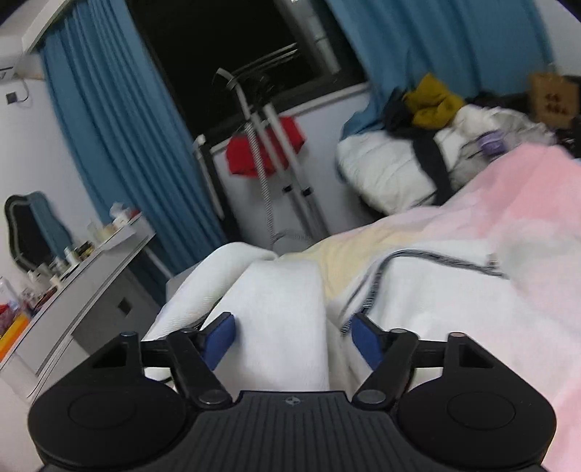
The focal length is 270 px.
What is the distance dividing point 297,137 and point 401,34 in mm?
870

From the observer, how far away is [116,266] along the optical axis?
1267mm

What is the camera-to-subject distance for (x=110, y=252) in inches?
49.24

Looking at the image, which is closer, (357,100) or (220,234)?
(357,100)

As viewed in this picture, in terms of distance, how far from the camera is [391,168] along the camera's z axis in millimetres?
990

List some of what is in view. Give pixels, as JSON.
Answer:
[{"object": "striped band", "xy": [373, 287]}]

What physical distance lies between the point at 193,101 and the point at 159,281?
1.43m

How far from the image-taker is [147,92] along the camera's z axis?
1341 millimetres

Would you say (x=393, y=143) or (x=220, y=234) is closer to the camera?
(x=393, y=143)

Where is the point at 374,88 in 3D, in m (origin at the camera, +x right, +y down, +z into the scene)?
(0.398, -0.865, 1.200)

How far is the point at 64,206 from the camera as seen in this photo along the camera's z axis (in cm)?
140.1

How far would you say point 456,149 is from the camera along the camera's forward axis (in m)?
0.88

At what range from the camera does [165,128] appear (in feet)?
4.80

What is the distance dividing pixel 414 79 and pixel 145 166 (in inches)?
70.14

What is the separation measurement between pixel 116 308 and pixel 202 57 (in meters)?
1.83

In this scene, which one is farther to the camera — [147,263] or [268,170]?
[147,263]

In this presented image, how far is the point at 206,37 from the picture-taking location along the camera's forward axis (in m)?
1.33

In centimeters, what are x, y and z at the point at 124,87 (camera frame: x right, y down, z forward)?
(-118.0, -113.7, 131.9)
